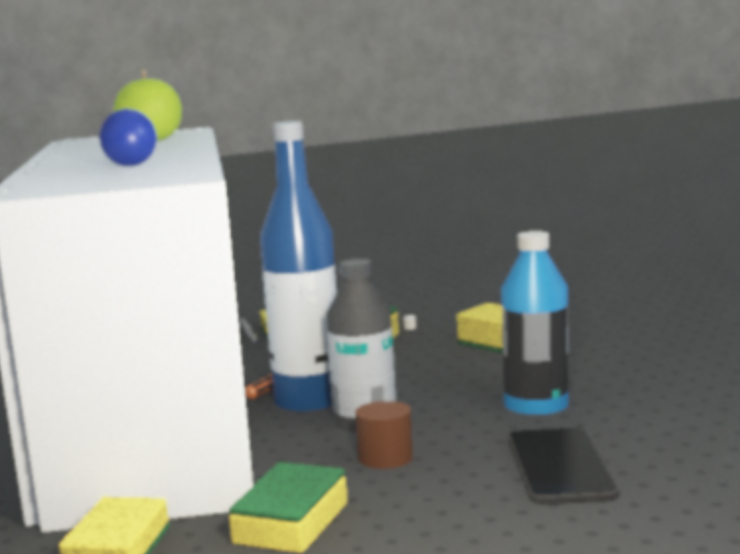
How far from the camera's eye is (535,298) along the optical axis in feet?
3.58

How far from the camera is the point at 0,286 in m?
0.87

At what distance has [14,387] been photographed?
2.909 ft

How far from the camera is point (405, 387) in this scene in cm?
122.3

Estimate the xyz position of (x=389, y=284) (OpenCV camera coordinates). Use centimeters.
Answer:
(3.0, 1.3, 169.8)

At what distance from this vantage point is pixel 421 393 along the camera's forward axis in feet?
3.94

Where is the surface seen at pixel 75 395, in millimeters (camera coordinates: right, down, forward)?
(-242, 97, 887)

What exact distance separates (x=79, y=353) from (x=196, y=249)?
0.422 ft

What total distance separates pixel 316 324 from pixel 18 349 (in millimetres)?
359

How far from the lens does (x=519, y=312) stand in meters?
1.10

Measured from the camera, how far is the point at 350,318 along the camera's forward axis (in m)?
1.07

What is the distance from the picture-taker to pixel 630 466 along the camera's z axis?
98.2 centimetres

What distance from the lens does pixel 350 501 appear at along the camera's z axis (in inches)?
36.90

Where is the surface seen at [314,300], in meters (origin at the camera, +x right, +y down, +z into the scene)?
(-0.058, 0.025, 1.142)
